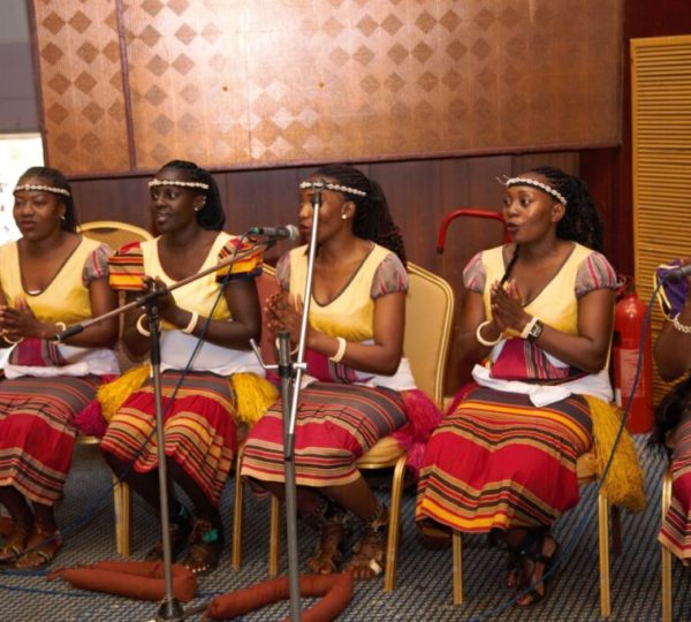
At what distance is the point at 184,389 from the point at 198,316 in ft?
0.87

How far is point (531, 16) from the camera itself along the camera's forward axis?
17.1 ft

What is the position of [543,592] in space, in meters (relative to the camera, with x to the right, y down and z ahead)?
(0.62, 0.88, 3.57)

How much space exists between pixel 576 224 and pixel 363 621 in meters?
1.47

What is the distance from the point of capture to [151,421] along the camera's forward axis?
154 inches

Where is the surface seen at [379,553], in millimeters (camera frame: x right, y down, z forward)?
(114, 817, 3842)

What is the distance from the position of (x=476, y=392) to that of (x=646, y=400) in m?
1.89

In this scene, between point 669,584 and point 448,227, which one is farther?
point 448,227

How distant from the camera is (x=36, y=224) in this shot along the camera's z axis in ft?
14.0

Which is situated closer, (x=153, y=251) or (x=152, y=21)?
(x=153, y=251)

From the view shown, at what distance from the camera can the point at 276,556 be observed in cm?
389

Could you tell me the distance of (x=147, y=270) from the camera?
416cm

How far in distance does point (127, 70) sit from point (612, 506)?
2883 mm

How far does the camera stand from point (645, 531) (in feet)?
13.5

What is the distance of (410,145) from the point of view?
5289mm

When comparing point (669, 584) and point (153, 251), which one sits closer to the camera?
point (669, 584)

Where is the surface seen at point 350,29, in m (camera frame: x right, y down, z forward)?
(0.02, -1.28, 5.20)

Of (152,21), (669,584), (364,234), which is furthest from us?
(152,21)

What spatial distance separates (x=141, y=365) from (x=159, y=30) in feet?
5.43

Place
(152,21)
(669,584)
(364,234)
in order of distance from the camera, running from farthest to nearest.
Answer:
(152,21) → (364,234) → (669,584)

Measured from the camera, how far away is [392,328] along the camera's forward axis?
382 centimetres

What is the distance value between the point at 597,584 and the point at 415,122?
7.94 feet

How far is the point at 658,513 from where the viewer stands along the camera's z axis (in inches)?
168
